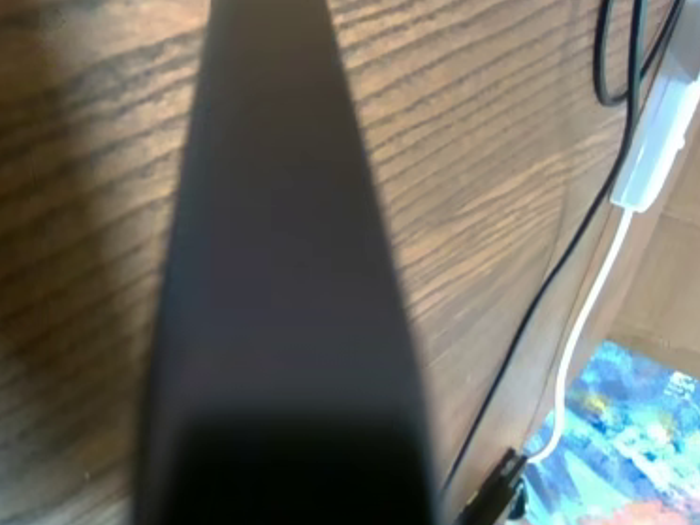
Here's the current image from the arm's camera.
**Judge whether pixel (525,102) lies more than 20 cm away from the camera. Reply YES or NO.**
YES

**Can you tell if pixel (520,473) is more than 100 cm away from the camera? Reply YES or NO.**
NO

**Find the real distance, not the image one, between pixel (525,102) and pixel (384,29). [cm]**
That's roughly 12.7 cm.

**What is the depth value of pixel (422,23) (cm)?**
Roughly 17.8 cm.

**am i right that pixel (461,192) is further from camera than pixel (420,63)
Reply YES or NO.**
YES

